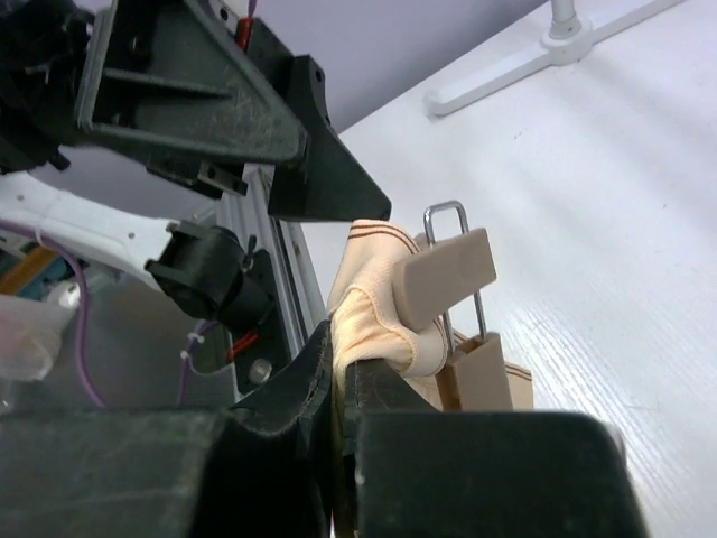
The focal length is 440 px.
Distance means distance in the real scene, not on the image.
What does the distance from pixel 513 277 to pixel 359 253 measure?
322mm

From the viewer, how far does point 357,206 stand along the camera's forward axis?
9.46 inches

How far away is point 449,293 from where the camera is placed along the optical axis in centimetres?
14.7

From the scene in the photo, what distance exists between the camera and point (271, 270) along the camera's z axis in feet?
1.91

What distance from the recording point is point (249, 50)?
235 mm

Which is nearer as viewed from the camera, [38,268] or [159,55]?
[159,55]

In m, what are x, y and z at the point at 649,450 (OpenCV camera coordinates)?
(0.202, 0.125, 0.306)

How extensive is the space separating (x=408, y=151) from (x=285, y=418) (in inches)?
22.07

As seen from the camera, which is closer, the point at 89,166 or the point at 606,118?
the point at 606,118

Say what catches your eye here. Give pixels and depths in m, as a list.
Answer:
- fabric (375, 318): 0.123 m

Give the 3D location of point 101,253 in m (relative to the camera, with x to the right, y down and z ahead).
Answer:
(-0.263, -0.018, 0.445)

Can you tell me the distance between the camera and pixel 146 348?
624mm

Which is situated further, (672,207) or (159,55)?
(672,207)

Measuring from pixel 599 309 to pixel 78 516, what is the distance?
40.7 cm

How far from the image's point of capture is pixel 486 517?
1.14 inches

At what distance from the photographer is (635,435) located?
31.4cm

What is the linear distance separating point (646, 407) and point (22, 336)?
0.80 meters

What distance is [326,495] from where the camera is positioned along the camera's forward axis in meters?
0.07
